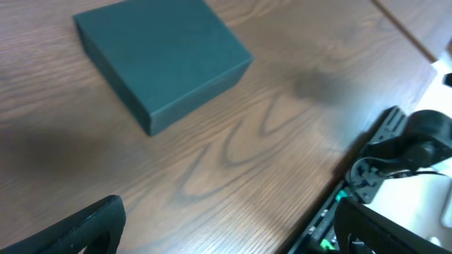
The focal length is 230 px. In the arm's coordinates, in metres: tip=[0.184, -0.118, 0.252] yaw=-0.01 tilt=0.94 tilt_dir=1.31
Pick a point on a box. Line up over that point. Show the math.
Box: at (170, 57)
Where the gripper would land: (166, 226)
Gap right in the image ≈ -0.028 m
Gap up in the image ≈ 0.222 m
Image right, in the arm's axes = (cos(yaw), sin(yaw)) = (cos(-0.01), sin(-0.01)) = (1.000, -0.010)
Image up, in the arm's axes = (-sin(yaw), cos(yaw)) = (0.010, 1.000)
Move = gap right × image right + gap up × image up = -0.028 × (1.000, -0.010) + 0.222 × (0.010, 1.000) = (-0.026, 0.222) m
Target = tip + move = (0.184, -0.118) + (-0.026, 0.222) = (0.158, 0.104) m
Distance to move = √((-0.026)² + 0.222²) = 0.224 m
Lined up already (within 0.02 m)? 0.224 ≥ 0.02, so no
